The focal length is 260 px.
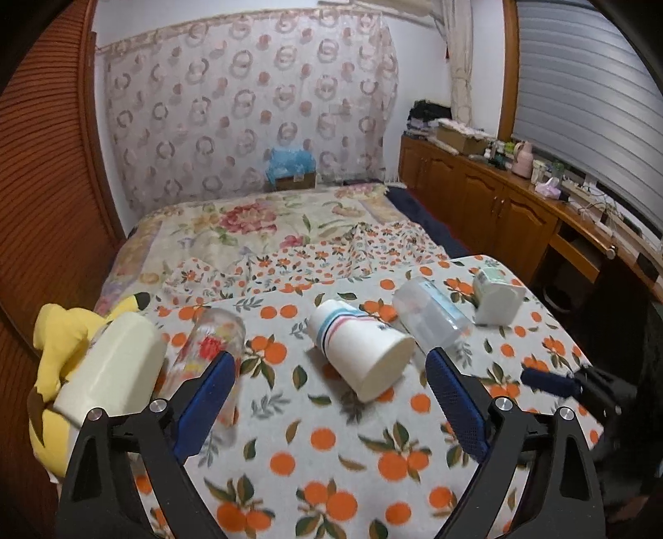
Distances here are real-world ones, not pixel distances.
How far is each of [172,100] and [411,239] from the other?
188.6 centimetres

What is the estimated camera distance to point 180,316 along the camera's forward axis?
0.952 ft

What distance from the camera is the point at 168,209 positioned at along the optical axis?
111.8 cm

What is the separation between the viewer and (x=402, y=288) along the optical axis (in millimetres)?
270

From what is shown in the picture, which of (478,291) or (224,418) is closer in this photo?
(224,418)

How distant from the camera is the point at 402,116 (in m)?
1.824

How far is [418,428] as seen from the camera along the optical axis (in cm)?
19.3

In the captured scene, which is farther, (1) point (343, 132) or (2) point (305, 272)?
(1) point (343, 132)

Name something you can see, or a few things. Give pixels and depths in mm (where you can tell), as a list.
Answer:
- wooden cabinet (497, 207): 1206 mm
- white square cup (497, 297): 266 mm
- cream tumbler (111, 369)
- yellow plush toy (54, 356)
- bed (256, 224): 1045 mm
- clear plastic cup (431, 314)

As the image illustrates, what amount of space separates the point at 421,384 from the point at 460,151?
1.716 metres

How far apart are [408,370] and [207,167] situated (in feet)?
6.575

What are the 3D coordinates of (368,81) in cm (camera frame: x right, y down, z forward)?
(29.5, -158.2, 153.2)

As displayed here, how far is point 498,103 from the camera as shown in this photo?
1.239 m

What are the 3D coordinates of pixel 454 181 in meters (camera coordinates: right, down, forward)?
(0.842, -0.686, 1.496)

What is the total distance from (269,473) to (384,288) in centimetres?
26.3

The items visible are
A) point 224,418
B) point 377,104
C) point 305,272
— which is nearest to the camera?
point 224,418

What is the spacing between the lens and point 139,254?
2.529 feet

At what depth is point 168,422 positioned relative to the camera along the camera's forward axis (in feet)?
0.197
